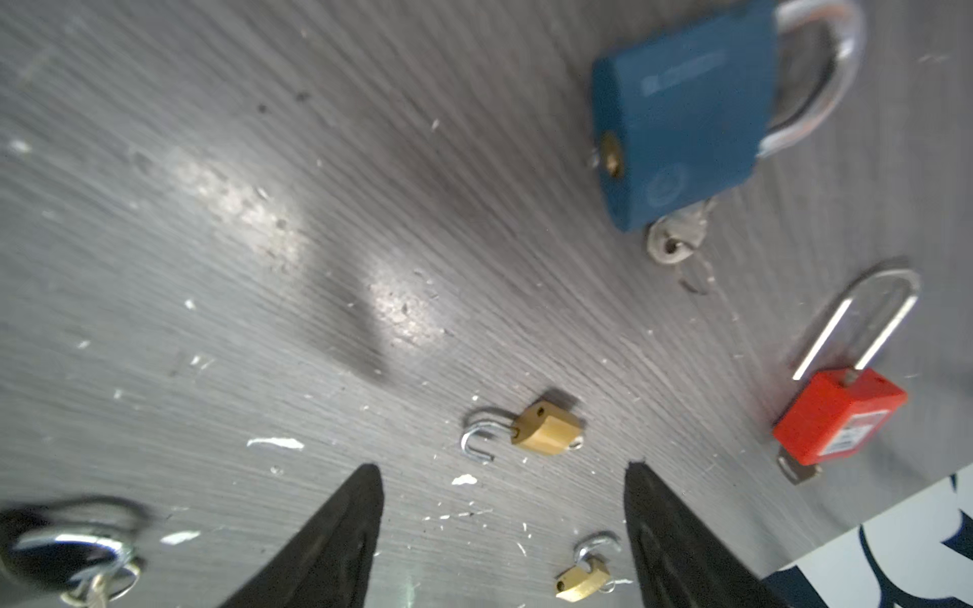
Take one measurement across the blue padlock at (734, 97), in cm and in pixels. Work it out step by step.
Actual span ≈ 7.2 cm
Opposite edges: (598, 151), (862, 48)
Apparent span = √((862 − 598)² + (151 − 48)²) = 283 px
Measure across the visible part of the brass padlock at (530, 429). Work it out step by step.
Actual span ≈ 4.8 cm
Opposite edges: (461, 438), (581, 423)
Apparent span = √((581 − 461)² + (438 − 423)²) = 121 px
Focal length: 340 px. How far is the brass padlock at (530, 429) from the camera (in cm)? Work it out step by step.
Depth = focal length × actual span / apparent span = 340 × 4.8 / 121 = 13.5 cm
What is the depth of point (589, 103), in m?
0.080
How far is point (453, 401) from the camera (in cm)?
12.1
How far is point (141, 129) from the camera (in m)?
0.063
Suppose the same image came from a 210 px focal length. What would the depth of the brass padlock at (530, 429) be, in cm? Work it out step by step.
Depth = focal length × actual span / apparent span = 210 × 4.8 / 121 = 8.3 cm
